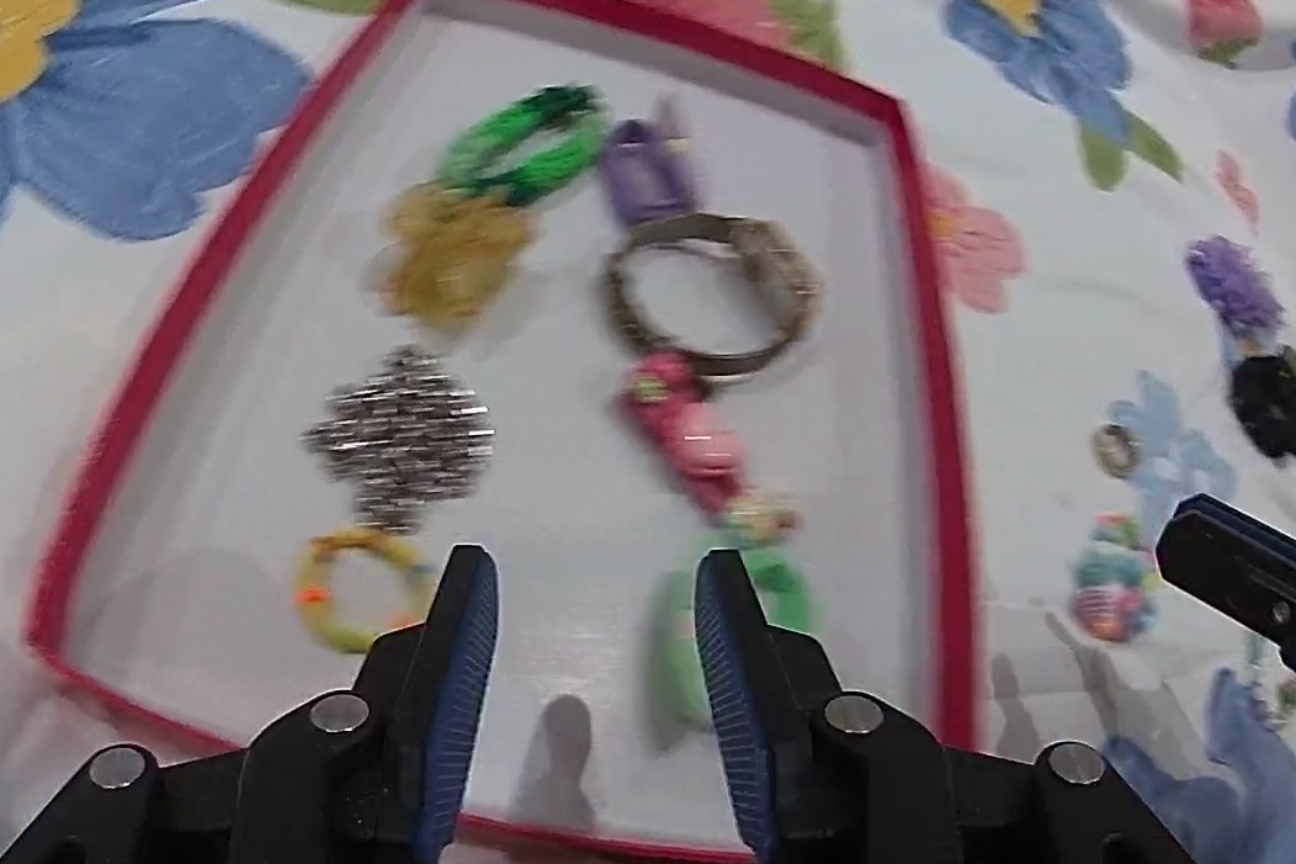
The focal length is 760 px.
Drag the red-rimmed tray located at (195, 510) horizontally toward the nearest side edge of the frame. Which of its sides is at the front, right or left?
Left.
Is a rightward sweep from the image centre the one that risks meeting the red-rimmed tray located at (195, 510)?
No.
